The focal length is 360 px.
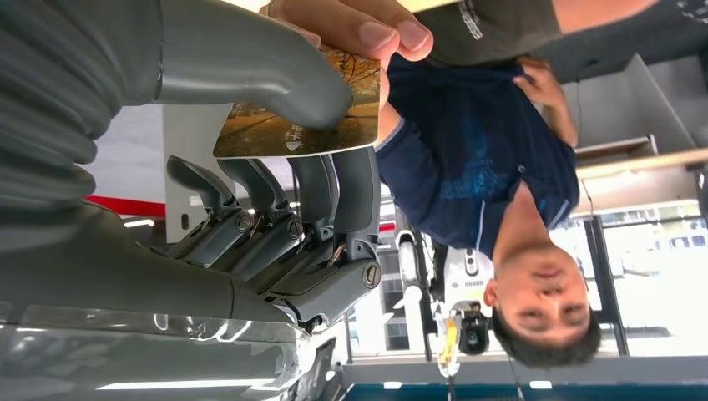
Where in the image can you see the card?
[295, 124]

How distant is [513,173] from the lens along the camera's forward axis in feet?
2.245
